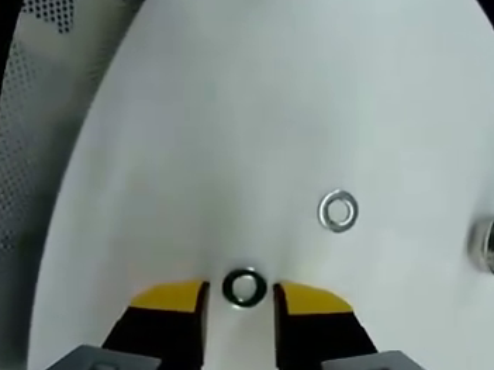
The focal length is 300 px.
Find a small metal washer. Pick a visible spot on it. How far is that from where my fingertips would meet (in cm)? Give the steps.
Where the fingertips would meet: at (237, 291), depth ≈ 12.5 cm
Small metal washer: at (338, 196), depth ≈ 13.0 cm
Ahead = object depth - fingertip depth = 13.0 - 12.5 = 0.5 cm
Right of the fingertips ≈ 4.7 cm
Down from the fingertips ≈ -4.3 cm
Distance = √(ahead² + right² + down²) = √(0.5² + 4.7² + (-4.3)²) = 6.4 cm
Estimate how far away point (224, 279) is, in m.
0.12
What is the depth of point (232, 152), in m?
0.14
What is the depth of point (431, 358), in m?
0.11
